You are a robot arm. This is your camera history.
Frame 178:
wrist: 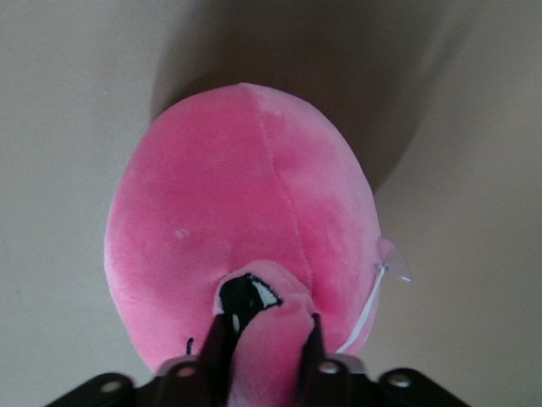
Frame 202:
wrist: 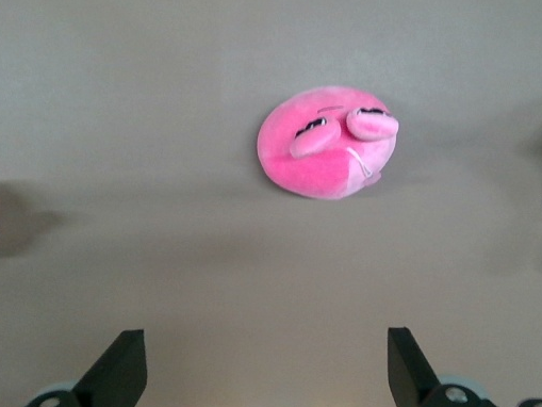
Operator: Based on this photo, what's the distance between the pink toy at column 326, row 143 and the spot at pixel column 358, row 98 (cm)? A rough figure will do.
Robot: About 11 centimeters
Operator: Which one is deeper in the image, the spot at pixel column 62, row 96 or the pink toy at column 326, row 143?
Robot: The spot at pixel column 62, row 96
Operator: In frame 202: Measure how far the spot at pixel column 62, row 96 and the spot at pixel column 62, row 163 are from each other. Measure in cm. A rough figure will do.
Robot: About 10 centimeters
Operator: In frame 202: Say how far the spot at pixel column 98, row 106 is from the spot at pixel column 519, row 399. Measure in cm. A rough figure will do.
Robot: About 86 centimeters
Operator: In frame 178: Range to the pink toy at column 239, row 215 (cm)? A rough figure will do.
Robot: About 17 centimeters
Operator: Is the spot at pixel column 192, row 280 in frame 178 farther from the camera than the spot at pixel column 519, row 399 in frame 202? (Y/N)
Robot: N
